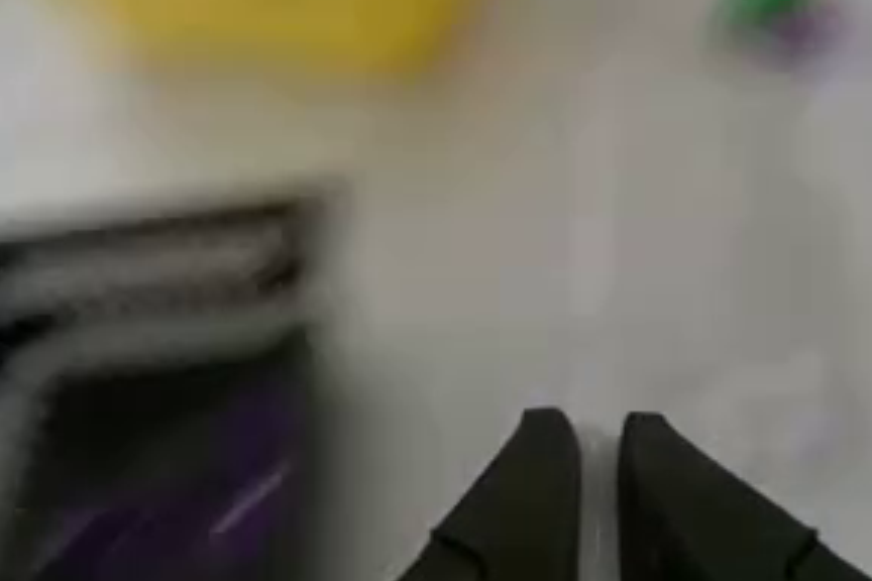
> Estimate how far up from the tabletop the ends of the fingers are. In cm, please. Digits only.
11.5
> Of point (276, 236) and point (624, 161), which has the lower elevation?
point (624, 161)
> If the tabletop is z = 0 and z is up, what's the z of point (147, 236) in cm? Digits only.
4.9
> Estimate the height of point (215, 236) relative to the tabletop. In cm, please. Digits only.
4.7
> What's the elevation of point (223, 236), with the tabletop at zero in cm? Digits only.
4.7
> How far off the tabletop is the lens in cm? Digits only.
21.7
